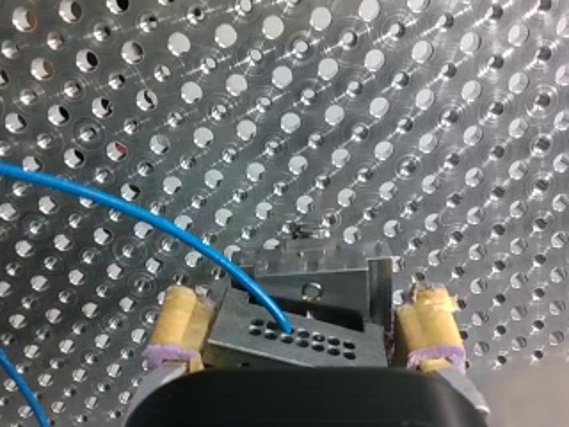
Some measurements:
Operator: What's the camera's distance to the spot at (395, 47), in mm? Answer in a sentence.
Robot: Along the camera's viewing axis, the spot at (395, 47) is 228 mm out.
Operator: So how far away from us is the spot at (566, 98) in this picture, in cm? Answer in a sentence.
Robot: The camera is separated from the spot at (566, 98) by 23.5 cm.
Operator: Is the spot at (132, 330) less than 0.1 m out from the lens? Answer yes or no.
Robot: no
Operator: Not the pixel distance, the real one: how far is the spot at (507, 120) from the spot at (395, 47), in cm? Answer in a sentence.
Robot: In the real scene, the spot at (507, 120) and the spot at (395, 47) are separated by 6.1 cm, point to point.
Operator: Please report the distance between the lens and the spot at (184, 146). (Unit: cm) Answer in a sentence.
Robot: In camera coordinates, the spot at (184, 146) has a depth of 24.5 cm.
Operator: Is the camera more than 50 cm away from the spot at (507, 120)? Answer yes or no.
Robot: no
